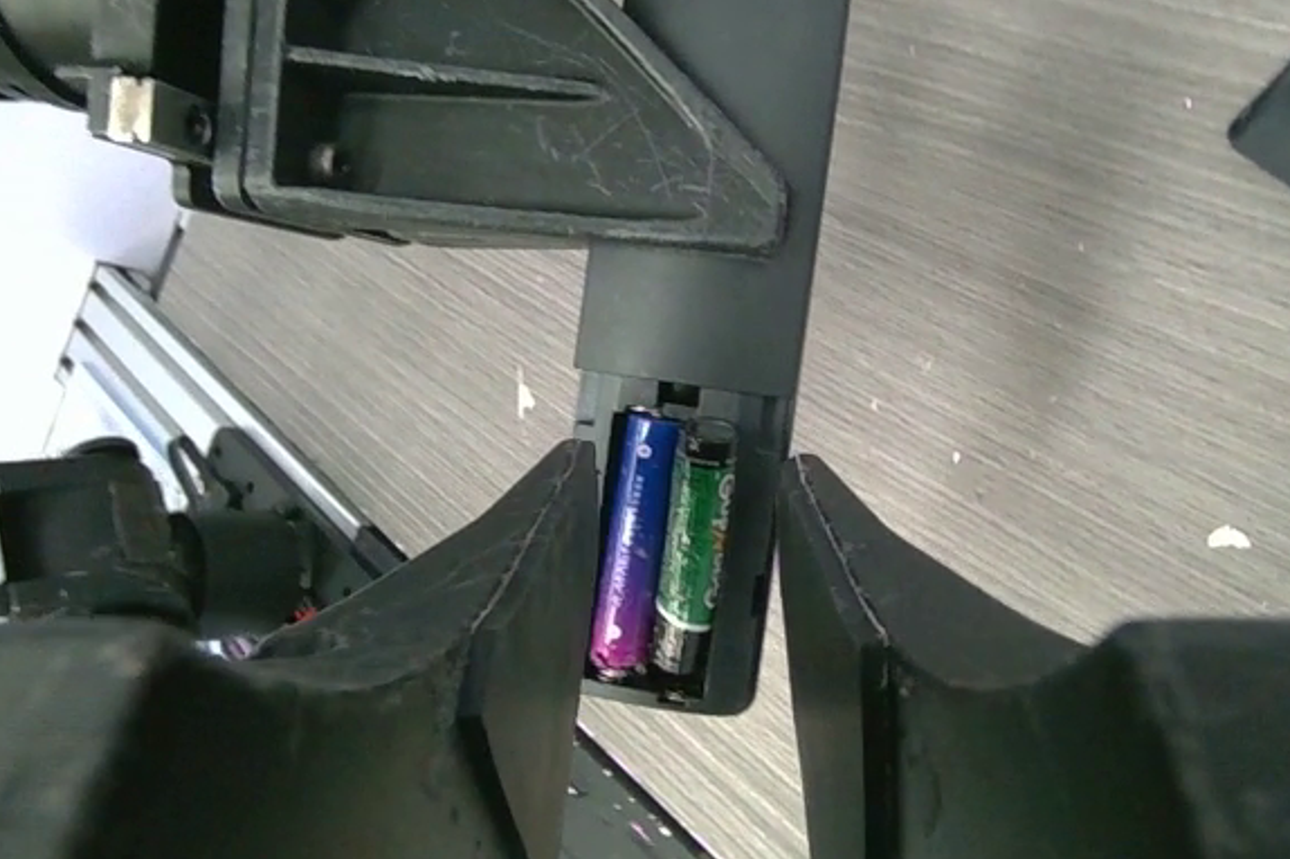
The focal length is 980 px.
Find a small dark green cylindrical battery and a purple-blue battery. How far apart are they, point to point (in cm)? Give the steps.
Small dark green cylindrical battery: at (702, 473), depth ≈ 16.1 cm
Purple-blue battery: at (648, 432), depth ≈ 16.3 cm
Difference in the image plane ≈ 1.1 cm
Depth difference = 16.3 − 16.1 = 0.2 cm
Straight-line distance = √(difference in the image plane² + depth difference²) = √(1.1² + 0.2²) = 1.1 cm
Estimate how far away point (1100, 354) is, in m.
0.30
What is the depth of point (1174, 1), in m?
0.30
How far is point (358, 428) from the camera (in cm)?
49.6
